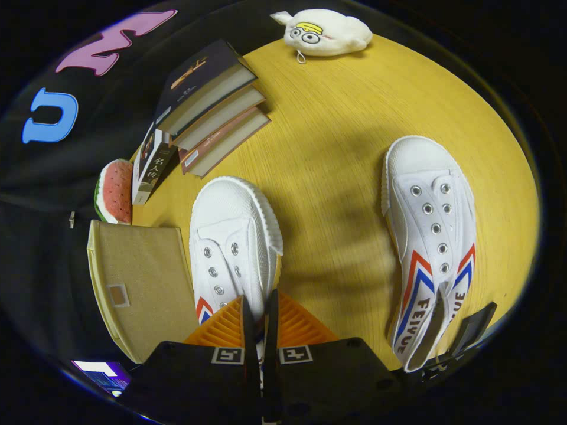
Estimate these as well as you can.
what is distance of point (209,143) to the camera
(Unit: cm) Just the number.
27.5

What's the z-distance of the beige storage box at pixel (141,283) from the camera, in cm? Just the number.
22.5

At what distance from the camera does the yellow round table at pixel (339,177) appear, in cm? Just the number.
21.9

